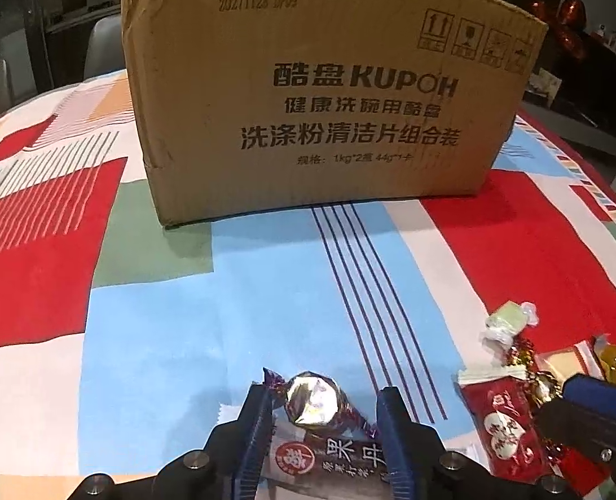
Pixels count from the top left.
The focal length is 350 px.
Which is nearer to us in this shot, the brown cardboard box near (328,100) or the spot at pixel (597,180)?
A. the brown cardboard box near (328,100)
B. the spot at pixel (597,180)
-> A
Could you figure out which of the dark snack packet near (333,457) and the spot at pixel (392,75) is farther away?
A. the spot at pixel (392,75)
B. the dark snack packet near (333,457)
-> A
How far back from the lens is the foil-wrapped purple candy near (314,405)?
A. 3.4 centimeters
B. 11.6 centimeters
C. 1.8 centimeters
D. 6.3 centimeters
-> B
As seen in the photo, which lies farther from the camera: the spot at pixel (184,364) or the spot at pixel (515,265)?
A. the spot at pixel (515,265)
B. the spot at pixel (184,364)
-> A
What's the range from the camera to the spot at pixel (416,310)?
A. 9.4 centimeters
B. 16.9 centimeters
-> B
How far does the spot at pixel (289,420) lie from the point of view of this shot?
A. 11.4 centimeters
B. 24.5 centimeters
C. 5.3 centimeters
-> A
